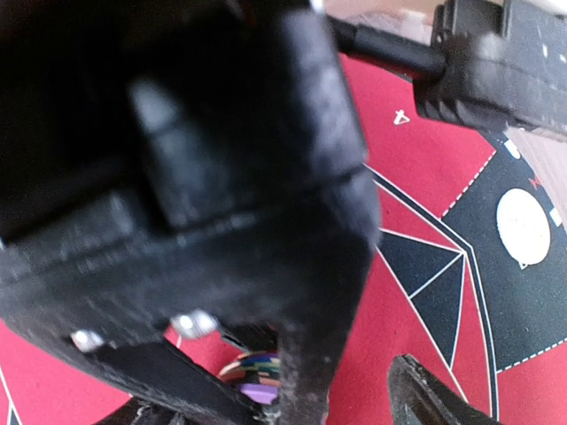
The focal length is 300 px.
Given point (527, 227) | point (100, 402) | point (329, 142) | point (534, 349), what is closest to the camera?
point (329, 142)

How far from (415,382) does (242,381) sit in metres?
0.048

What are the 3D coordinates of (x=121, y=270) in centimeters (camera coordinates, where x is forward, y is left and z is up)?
(3.0, 1.8, -0.7)

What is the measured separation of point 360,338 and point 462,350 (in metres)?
0.055

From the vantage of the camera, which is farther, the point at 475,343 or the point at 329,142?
the point at 475,343

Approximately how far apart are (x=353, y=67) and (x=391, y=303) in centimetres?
14.3

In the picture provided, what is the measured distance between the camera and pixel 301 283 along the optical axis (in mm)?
32

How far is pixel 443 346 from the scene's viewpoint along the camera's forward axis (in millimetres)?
118

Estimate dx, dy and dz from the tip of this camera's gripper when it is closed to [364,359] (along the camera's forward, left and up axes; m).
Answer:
(0.022, -0.031, -0.009)

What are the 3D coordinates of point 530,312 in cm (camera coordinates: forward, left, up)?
(12.6, -13.8, -5.9)

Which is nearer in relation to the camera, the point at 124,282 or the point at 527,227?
the point at 124,282

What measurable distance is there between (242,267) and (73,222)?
2.0 cm

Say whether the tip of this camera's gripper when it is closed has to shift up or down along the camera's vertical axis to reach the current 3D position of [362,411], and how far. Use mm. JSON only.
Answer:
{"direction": "down", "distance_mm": 31}

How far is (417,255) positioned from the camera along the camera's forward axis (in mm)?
134

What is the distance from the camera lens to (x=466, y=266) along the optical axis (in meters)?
0.133

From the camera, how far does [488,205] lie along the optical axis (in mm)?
148

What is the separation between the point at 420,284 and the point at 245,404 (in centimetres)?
9.7

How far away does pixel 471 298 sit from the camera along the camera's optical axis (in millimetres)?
127

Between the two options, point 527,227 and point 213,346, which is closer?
point 213,346

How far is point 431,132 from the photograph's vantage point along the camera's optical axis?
0.162 metres

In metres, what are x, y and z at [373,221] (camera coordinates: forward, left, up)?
(0.030, -0.009, -0.001)

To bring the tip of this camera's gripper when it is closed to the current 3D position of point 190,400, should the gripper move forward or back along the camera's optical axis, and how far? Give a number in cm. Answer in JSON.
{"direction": "back", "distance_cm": 3.8}

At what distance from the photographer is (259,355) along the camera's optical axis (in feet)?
0.278

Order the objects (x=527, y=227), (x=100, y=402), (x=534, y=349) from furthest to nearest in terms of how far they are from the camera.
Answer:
1. (x=527, y=227)
2. (x=534, y=349)
3. (x=100, y=402)

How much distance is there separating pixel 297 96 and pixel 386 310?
0.120m

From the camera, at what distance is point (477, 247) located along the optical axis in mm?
138

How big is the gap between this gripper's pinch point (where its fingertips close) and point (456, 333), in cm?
8.4
